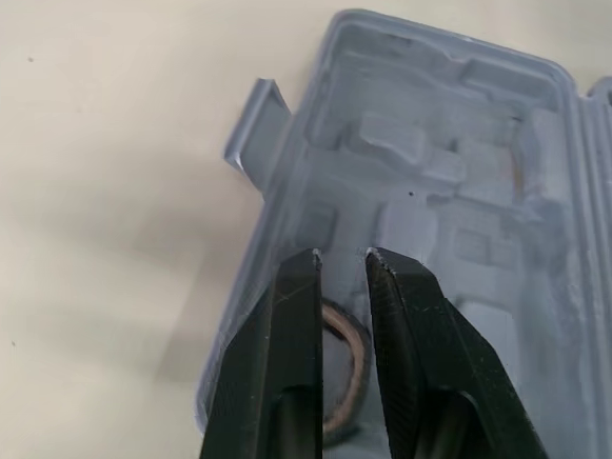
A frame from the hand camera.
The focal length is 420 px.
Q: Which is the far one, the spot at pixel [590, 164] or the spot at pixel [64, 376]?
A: The spot at pixel [590, 164]
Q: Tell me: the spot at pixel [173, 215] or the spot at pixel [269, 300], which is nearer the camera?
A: The spot at pixel [269, 300]
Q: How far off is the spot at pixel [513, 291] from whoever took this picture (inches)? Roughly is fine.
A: 6 inches
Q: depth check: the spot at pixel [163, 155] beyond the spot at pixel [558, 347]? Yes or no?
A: Yes
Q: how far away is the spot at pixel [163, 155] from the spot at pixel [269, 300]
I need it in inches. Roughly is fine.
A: 5 inches
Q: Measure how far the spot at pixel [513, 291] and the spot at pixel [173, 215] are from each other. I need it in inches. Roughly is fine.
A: 5 inches
